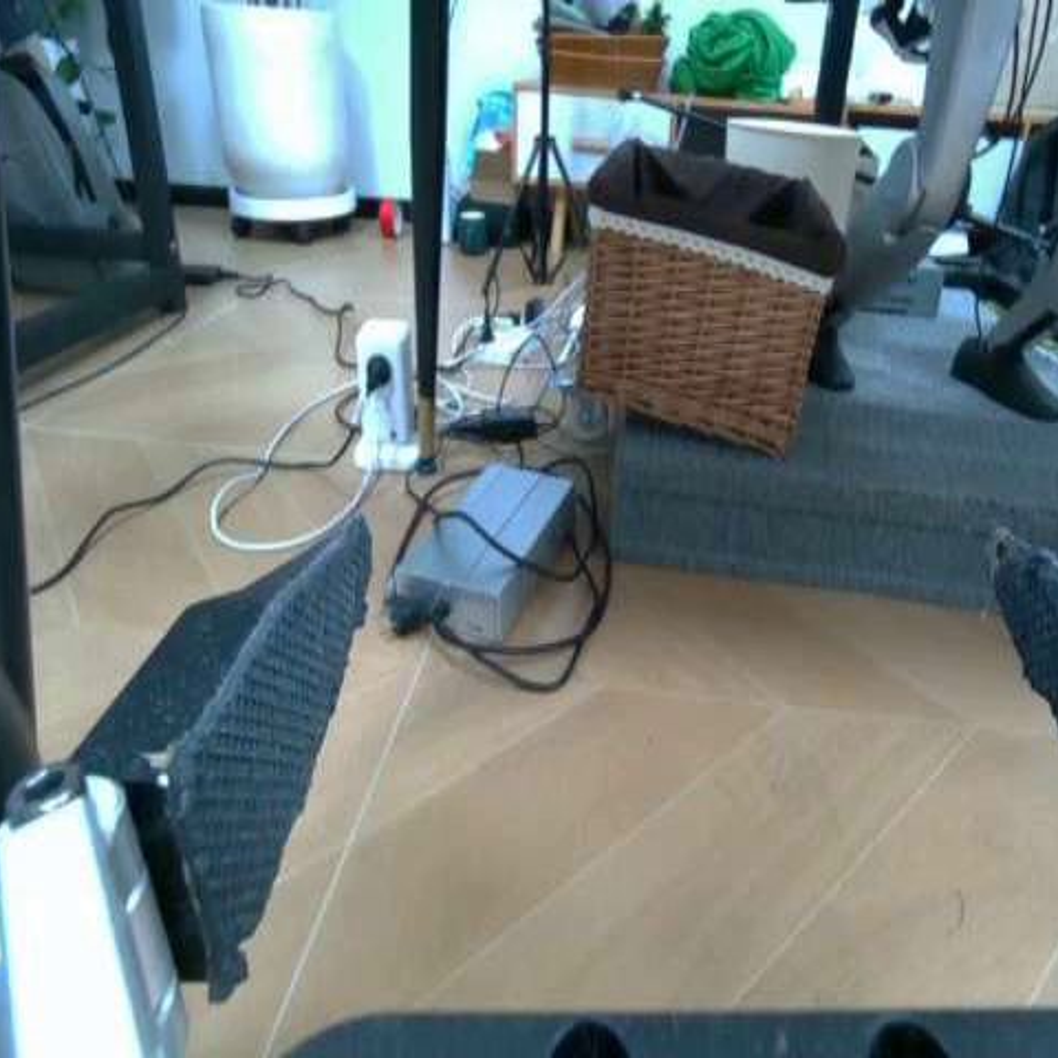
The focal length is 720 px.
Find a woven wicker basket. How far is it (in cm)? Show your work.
Position in the image: (704, 325)
Edge pixels: (589, 301), (806, 366)
Apparent size = sqrt((806 - 589)^2 + (366 - 301)^2) = 227 px
Actual size: about 28.0 cm
Depth = focal length * actual size / apparent size = 720 * 28.0 / 227 = 88.8 cm
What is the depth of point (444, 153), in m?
0.918
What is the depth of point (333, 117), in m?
2.195
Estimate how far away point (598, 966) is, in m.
0.533
